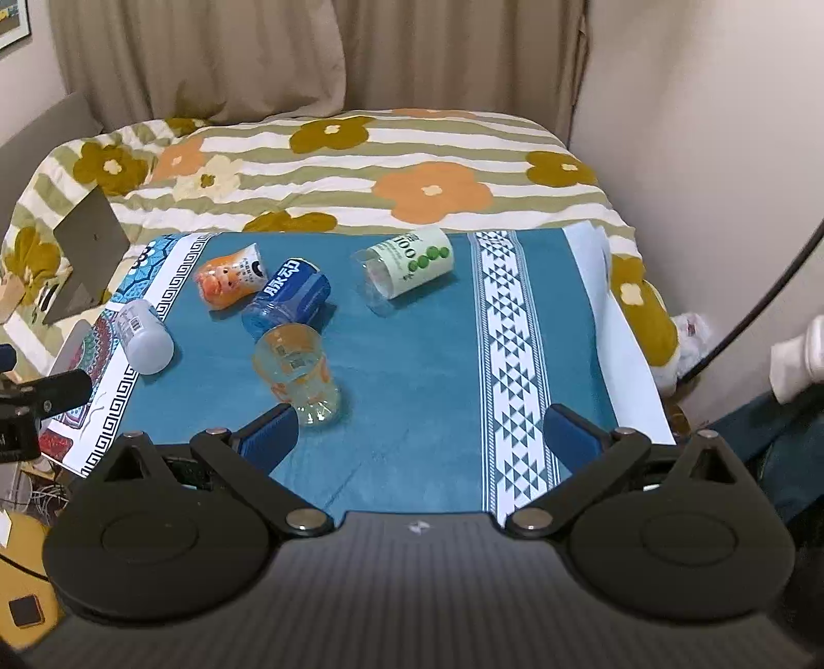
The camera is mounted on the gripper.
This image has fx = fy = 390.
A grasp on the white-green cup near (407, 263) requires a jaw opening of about 0.060m.
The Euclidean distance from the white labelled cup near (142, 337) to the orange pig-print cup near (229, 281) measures 0.121m.
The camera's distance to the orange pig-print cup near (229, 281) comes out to 0.397m.
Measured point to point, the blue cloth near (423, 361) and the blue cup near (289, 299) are 0.147m apart.
